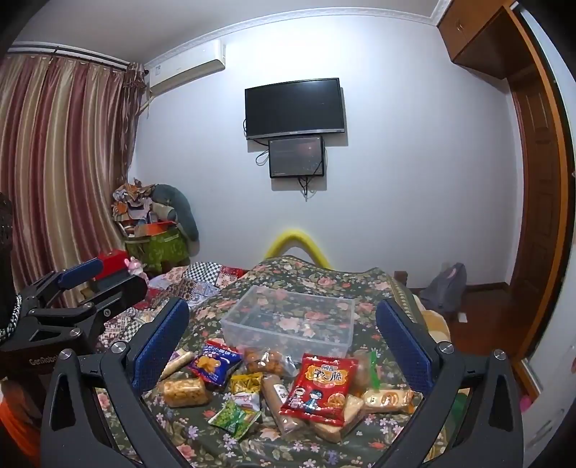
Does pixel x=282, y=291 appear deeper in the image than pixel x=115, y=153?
no
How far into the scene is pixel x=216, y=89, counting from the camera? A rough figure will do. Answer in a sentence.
Pixel x=216, y=89 sits about 1.5 metres away.
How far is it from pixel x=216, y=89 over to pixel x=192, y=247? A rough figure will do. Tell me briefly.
Looks like 1.4 metres.
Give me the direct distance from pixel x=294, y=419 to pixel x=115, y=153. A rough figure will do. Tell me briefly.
Roughly 2.4 metres.
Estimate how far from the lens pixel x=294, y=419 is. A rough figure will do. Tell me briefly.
Depth: 0.2 metres.
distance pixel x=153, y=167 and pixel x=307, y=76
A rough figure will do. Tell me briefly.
1.6 metres
